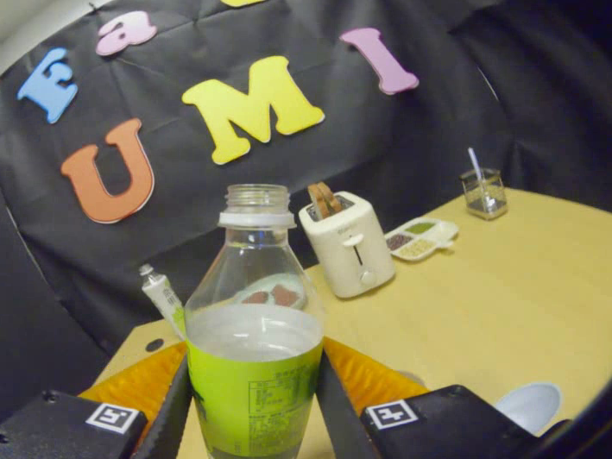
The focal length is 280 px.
Along the camera's viewing axis, the divided tray at 422,239 is 24 inches out.
Relative to the camera, the toaster at 347,246 sits at a depth of 18 inches.
The camera sees pixel 379,51 at a depth of 28 inches.
